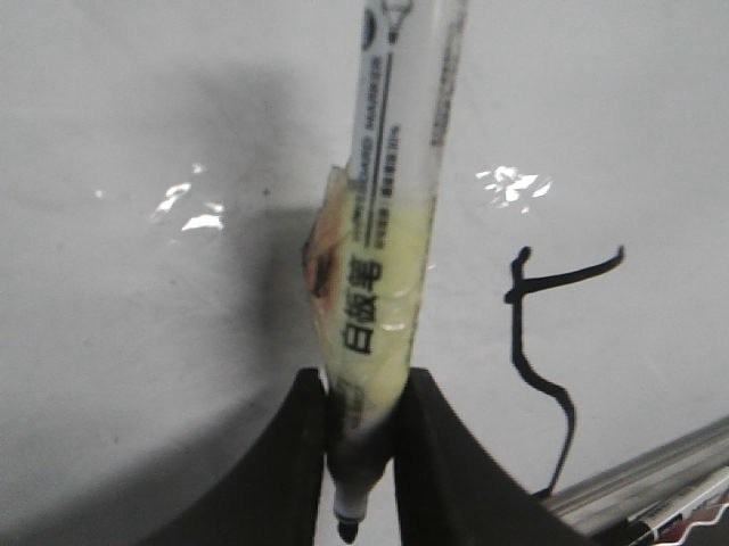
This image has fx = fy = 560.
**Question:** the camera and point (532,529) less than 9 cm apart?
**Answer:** yes

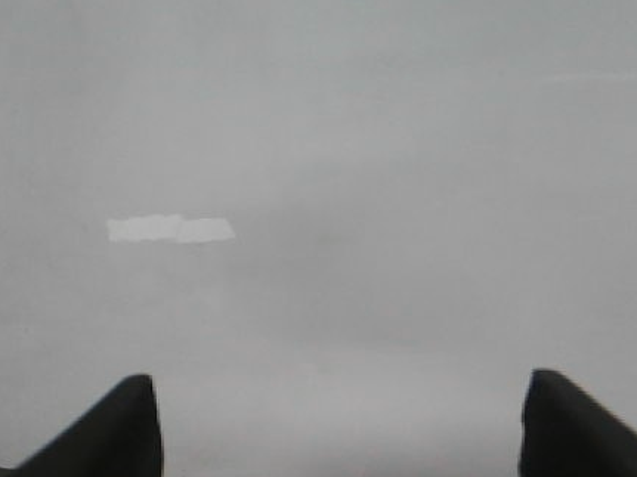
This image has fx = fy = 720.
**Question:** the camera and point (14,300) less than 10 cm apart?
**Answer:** no

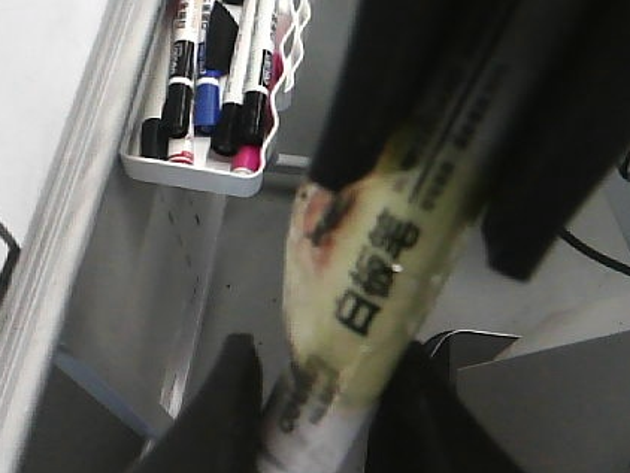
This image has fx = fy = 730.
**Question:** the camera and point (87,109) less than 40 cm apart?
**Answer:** yes

